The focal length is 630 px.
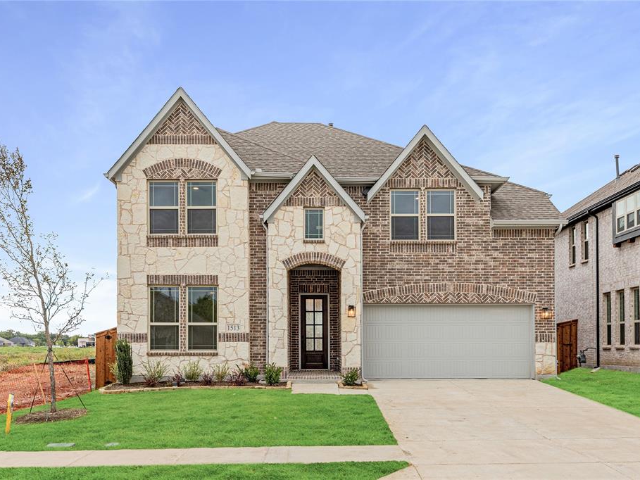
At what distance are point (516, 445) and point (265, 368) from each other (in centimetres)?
873

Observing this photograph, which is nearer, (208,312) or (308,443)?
(308,443)

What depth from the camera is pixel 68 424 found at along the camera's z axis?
12.4 meters

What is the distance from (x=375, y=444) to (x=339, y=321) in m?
9.76

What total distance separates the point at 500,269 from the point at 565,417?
7206mm

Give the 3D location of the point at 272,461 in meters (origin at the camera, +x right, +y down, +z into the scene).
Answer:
(-0.69, 3.20, 9.08)

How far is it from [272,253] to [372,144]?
22.5 ft

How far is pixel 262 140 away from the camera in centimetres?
2327

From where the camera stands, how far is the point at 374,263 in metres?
19.5

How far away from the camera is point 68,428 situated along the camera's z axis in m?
11.9

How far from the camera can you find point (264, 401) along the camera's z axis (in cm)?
1436

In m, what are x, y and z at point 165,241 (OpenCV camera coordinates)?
(-4.64, 0.05, 18.96)

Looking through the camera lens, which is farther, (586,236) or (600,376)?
(586,236)

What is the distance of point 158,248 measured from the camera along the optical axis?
18945mm

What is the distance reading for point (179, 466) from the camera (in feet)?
29.1

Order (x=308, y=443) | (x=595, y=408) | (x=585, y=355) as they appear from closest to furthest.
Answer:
1. (x=308, y=443)
2. (x=595, y=408)
3. (x=585, y=355)

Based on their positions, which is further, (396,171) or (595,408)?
(396,171)

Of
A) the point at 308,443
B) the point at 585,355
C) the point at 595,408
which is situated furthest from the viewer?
the point at 585,355

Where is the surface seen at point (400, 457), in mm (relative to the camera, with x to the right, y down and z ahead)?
(1210, 3284, 9412)

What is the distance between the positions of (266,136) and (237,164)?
5.06m

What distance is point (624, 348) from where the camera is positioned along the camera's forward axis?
22439 mm

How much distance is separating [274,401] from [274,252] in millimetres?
5264

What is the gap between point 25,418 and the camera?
13184 mm
